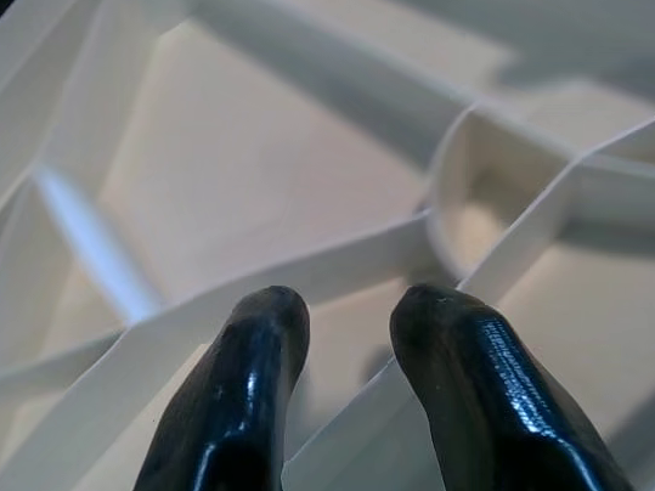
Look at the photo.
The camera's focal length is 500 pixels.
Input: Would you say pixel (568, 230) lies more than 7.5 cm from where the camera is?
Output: yes
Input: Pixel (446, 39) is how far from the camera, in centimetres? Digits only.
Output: 16.4
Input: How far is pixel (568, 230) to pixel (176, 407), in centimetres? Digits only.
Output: 10.1
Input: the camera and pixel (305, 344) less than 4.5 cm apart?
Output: no
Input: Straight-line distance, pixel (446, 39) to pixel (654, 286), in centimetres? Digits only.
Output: 9.9
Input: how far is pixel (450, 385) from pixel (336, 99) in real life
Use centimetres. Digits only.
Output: 11.8
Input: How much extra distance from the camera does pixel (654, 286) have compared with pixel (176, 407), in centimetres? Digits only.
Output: 4.6
